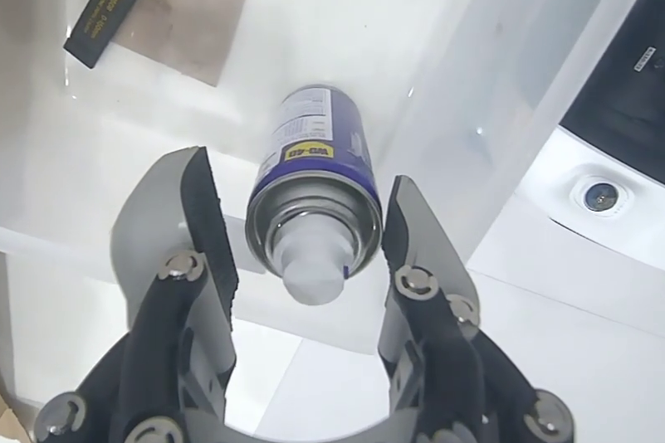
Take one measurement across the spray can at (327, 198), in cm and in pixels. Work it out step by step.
True span ≈ 3.9 cm
Edge pixels: (258, 175), (381, 216)
Apparent span = sqrt((381 - 258)^2 + (216 - 175)^2) = 130 px
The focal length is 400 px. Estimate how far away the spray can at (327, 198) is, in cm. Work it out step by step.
Depth = focal length * true span / apparent span = 400 * 3.9 / 130 = 12.0 cm
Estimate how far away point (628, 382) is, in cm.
125.1
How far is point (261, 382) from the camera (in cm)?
30.0
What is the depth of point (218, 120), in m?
0.21
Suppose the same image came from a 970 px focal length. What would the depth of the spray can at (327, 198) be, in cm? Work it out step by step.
Depth = focal length * true span / apparent span = 970 * 3.9 / 130 = 29.1 cm
